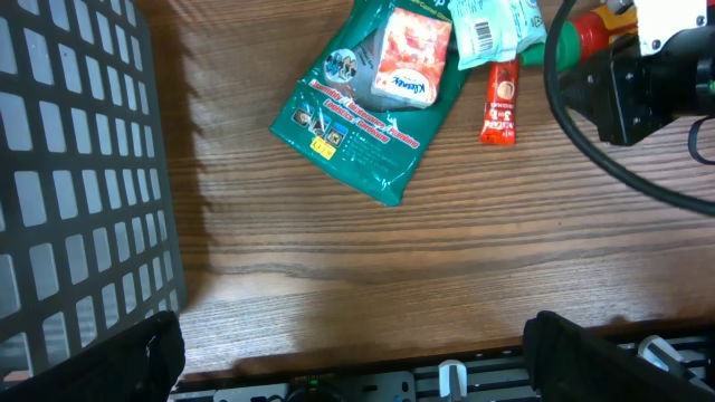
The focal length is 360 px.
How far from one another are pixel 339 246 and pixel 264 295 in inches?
3.66

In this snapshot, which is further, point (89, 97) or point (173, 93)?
point (173, 93)

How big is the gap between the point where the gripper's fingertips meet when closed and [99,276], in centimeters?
19.6

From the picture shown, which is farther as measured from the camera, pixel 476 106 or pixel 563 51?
pixel 476 106

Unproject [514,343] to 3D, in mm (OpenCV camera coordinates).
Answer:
(164, 148, 379)

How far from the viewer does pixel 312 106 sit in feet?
1.072

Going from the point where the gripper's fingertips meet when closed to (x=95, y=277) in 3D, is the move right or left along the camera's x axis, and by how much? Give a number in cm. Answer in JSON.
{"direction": "left", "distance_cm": 15.4}

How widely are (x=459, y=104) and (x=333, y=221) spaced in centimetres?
16.9

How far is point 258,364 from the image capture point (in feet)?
1.248

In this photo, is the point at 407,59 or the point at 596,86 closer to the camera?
the point at 596,86

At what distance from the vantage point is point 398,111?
332 millimetres

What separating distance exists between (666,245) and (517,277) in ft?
0.512

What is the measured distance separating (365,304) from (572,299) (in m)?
0.215

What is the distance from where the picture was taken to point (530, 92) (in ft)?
1.154

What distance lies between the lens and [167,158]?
356 mm

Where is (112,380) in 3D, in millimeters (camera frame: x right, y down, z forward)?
(-48, 35, 70)

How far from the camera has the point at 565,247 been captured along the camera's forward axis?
1.208 feet

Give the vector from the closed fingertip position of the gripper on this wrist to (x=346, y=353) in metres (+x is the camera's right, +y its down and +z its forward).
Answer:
(-0.011, 0.125, 0.284)

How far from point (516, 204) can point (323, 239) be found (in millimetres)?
197

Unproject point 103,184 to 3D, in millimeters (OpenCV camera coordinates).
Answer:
(-163, -11, 230)

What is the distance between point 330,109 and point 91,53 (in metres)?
0.176

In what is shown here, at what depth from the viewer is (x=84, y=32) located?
0.224 metres

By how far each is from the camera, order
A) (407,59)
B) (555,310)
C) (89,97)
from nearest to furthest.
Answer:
(89,97), (407,59), (555,310)

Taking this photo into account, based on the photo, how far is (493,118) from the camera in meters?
0.342

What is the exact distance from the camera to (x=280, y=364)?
0.380 meters

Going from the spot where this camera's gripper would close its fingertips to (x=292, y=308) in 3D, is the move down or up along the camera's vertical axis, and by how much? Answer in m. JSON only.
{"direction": "down", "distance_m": 0.076}

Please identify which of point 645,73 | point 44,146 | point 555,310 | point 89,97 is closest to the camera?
point 44,146
